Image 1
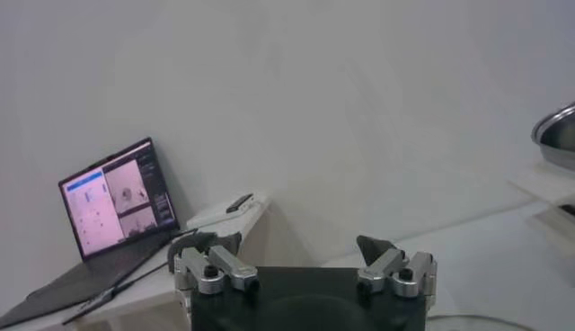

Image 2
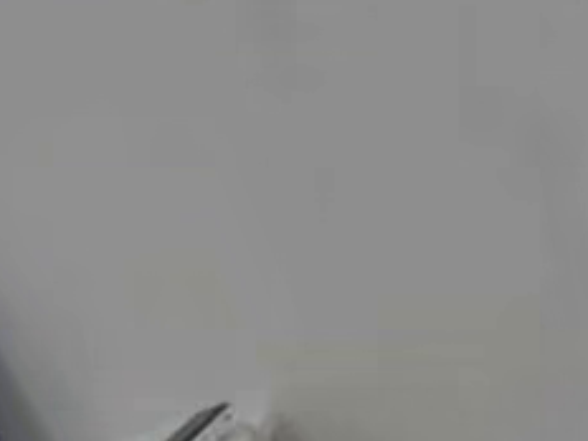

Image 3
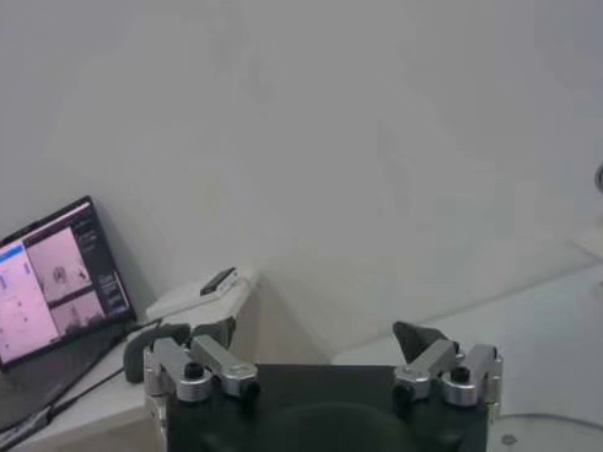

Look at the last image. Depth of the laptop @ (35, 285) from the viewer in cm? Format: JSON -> {"answer_cm": 78.0}
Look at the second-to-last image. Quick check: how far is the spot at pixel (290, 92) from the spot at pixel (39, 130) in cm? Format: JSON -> {"answer_cm": 22.0}
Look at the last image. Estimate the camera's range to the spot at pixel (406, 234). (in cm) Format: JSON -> {"answer_cm": 66.8}
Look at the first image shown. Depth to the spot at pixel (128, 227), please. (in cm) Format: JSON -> {"answer_cm": 78.4}
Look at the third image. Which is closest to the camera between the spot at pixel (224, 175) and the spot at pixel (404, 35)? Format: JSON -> {"answer": "spot at pixel (404, 35)"}
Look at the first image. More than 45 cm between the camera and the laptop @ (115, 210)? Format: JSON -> {"answer": true}
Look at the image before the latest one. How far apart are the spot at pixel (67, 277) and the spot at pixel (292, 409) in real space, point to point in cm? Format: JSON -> {"answer_cm": 22.9}
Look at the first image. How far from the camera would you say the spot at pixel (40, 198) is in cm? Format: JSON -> {"answer_cm": 88.6}
